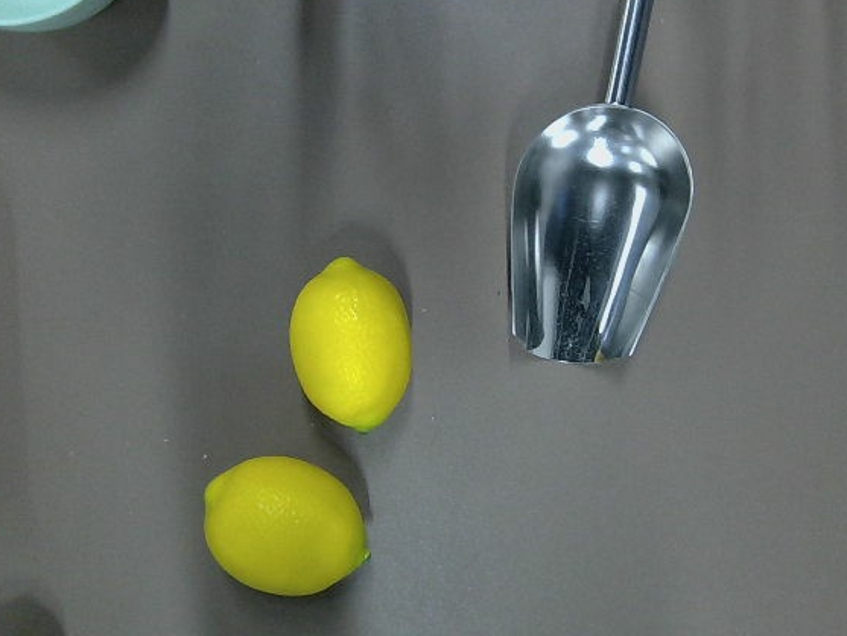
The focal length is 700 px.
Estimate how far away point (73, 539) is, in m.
0.41
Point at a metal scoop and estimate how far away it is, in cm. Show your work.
Location: (604, 186)
Opposite edges: (549, 125), (690, 172)
Size in pixels = sqrt((690 - 549)**2 + (172 - 125)**2) = 149 px
True size ~ 8.0 cm
Distance = focal length * true size / size in pixels = 700 * 8.0 / 149 = 37.6 cm
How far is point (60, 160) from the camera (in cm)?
41.1
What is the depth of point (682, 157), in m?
0.38
